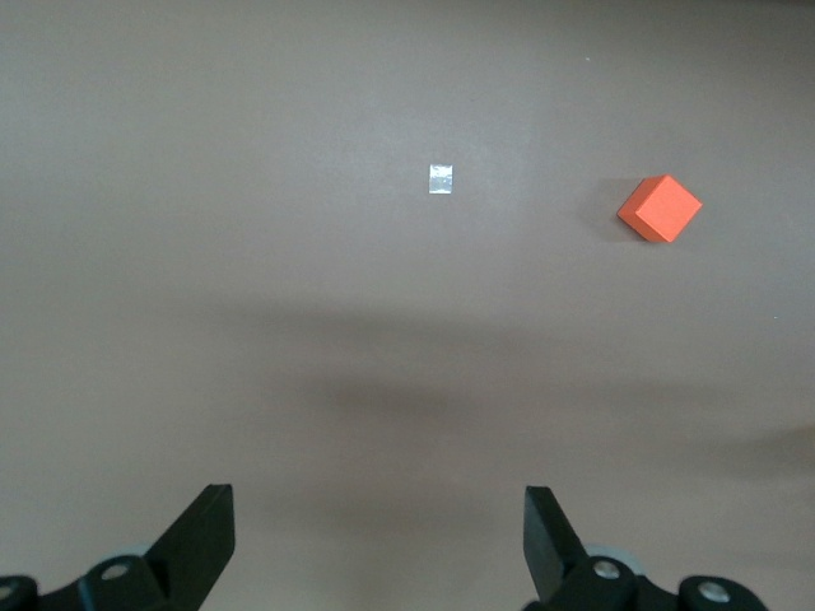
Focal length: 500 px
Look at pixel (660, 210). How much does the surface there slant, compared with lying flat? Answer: about 2 degrees
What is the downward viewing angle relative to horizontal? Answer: about 81 degrees
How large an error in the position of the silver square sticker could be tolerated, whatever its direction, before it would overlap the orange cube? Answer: about 17.5 cm
